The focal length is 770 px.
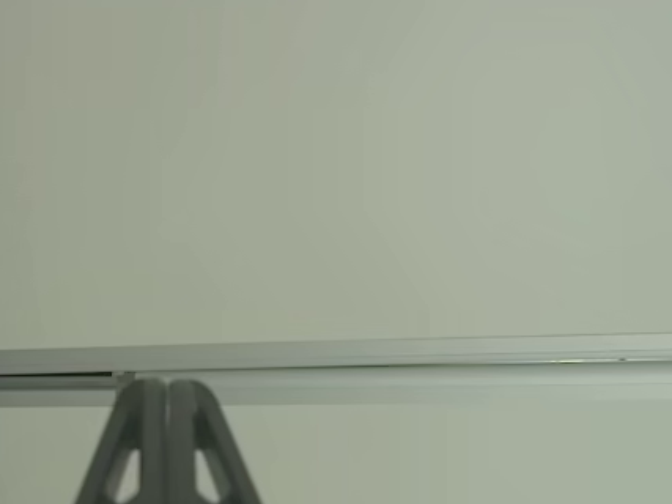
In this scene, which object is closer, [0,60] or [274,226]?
[0,60]

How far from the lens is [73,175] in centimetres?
64.8

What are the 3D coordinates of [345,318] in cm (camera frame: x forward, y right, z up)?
(74.8, 0.8, -6.3)

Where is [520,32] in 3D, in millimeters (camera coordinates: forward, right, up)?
(689, 145, 177)

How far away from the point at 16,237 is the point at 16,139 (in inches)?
3.42

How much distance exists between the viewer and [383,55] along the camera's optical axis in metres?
0.67

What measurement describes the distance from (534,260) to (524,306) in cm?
4.6

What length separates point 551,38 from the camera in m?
0.70

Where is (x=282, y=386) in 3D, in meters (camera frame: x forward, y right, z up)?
(0.758, -0.052, -0.132)

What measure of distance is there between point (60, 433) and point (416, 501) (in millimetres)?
379

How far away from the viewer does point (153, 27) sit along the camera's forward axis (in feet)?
2.05

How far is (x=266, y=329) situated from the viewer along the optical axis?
737 mm

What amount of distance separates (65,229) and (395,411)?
1.218 ft

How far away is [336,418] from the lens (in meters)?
0.78

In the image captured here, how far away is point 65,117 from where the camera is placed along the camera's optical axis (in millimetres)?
631

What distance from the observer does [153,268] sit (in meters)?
0.69

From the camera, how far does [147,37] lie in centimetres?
62.5

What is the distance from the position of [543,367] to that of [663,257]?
0.485 ft

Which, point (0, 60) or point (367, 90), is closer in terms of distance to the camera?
point (0, 60)

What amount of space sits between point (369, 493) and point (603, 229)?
342 millimetres
